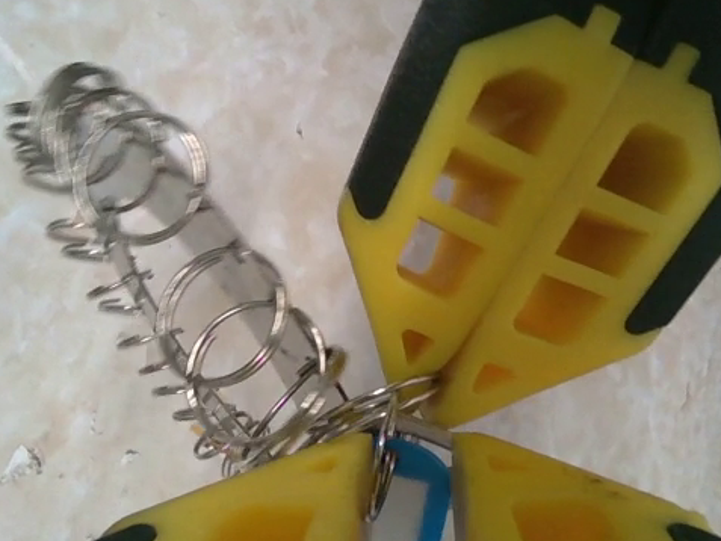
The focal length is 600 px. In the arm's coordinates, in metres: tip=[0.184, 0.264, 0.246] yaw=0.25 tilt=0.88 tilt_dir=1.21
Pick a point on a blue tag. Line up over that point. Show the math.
Blue tag: pixel (422, 510)
Where the gripper would land: (410, 461)
Gap right in the image ≈ 0.005 m
Gap up in the image ≈ -0.009 m
Image right, in the arm's axes = (cos(yaw), sin(yaw)) = (cos(0.25), sin(0.25)) = (0.969, 0.247)
Image up, in the arm's axes = (-sin(yaw), cos(yaw)) = (-0.247, 0.969)
Move = gap right · image right + gap up · image up = 0.005 · (0.969, 0.247) + (-0.009) · (-0.247, 0.969) = (0.007, -0.007) m
New position = tip + move = (0.184, 0.264) + (0.007, -0.007) = (0.191, 0.257) m
Length of the move = √(0.007² + (-0.007)²) = 0.010 m
Lined up before moving (within 0.02 m)? 0.010 < 0.02, so yes
